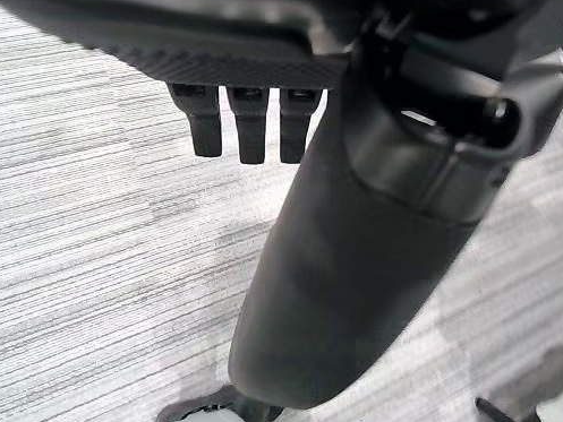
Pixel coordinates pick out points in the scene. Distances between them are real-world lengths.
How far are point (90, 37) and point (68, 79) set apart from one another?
0.59 m

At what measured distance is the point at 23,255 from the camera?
498 mm

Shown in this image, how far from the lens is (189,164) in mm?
567

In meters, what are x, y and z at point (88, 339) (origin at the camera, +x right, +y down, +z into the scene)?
(-0.281, 0.188, 0.506)

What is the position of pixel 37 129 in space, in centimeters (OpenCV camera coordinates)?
(-36.8, -12.4, 51.7)

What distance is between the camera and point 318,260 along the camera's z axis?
3.11 inches

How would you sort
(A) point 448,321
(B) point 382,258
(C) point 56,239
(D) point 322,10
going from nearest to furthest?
(D) point 322,10
(B) point 382,258
(C) point 56,239
(A) point 448,321

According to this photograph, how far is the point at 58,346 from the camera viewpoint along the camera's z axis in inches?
19.55

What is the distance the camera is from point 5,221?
49.5 centimetres

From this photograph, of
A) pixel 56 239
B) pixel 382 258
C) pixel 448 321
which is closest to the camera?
pixel 382 258

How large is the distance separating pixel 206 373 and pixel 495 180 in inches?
22.17

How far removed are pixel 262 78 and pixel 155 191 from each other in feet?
1.69

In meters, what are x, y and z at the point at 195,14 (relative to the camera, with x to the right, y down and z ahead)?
(-0.013, -0.031, 0.052)

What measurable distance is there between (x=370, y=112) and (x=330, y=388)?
86 millimetres

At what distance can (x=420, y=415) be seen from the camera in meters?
0.63

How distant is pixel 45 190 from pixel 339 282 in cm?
56.7

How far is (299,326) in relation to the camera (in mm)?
92

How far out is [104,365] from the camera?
507 millimetres

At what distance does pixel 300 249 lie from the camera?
0.08 m

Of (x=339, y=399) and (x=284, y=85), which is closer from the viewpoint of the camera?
(x=284, y=85)

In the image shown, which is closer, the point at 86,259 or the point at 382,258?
the point at 382,258

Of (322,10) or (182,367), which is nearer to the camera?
(322,10)

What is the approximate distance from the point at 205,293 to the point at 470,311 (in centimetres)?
51.2
